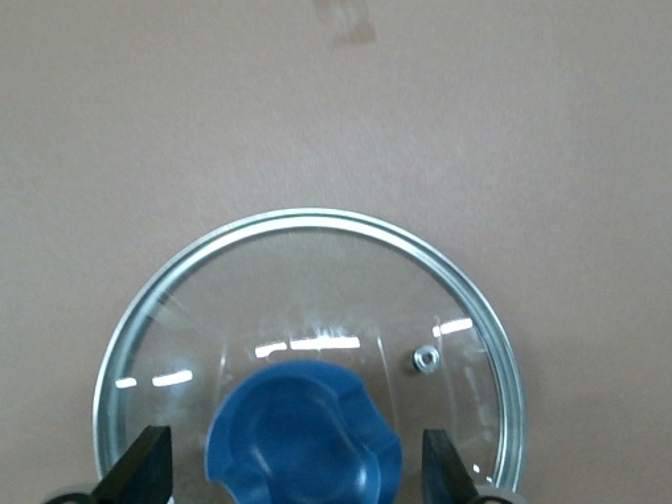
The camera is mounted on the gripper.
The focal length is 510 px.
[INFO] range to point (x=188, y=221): 21.4cm
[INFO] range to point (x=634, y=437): 21.0cm
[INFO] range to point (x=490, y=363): 21.1cm
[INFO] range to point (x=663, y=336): 21.3cm
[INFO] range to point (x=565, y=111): 22.0cm
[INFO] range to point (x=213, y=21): 22.1cm
